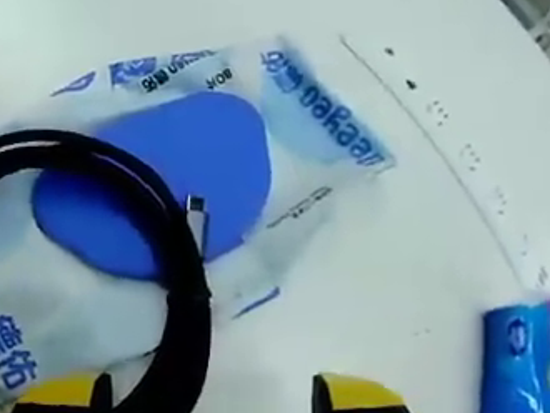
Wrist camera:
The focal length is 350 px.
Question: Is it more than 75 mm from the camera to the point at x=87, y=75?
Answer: Yep

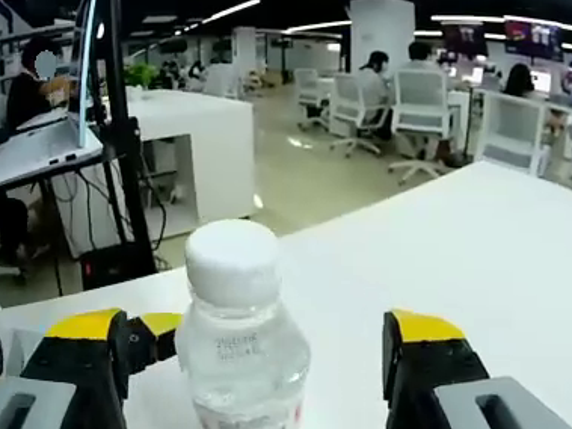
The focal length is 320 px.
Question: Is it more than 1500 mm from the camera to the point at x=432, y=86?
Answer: Yep

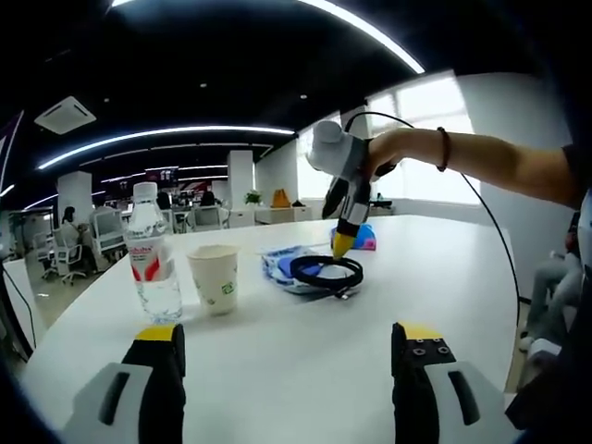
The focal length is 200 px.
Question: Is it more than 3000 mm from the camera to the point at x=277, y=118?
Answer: Yep

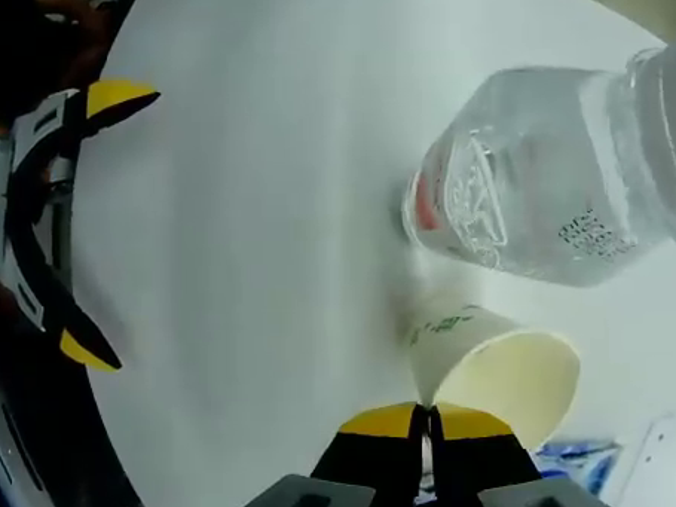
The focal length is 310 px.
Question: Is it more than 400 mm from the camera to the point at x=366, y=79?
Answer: Nope

